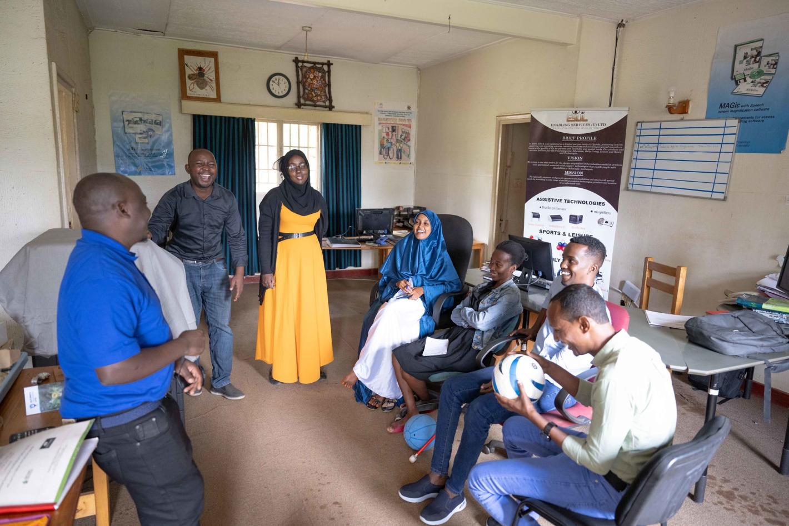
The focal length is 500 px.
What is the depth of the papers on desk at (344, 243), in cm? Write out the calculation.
Edge pixels: (325, 242), (360, 243)
True span ≈ 39.1 cm
Span in the image = √((360 − 325)² + (243 − 242)²) = 35 px
Distance = focal length × true span / span in the image = 500 × 39.1 / 35 = 558.6 cm
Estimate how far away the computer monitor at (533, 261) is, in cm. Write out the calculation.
Edge pixels: (509, 234), (553, 280)
True span ≈ 41.4 cm
Span in the image = √((553 − 509)² + (280 − 234)²) = 64 px
Distance = focal length × true span / span in the image = 500 × 41.4 / 64 = 323.4 cm
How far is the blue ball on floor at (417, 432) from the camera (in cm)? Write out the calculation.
Edge pixels: (418, 414), (418, 450)
True span ≈ 19.4 cm
Span in the image = 450 − 414 = 36 px
Distance = focal length × true span / span in the image = 500 × 19.4 / 36 = 269.4 cm
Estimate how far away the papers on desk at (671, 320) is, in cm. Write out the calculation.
Edge pixels: (644, 310), (693, 317)
True span ≈ 27.7 cm
Span in the image = √((693 − 644)² + (317 − 310)²) = 49 px
Distance = focal length × true span / span in the image = 500 × 27.7 / 49 = 282.7 cm
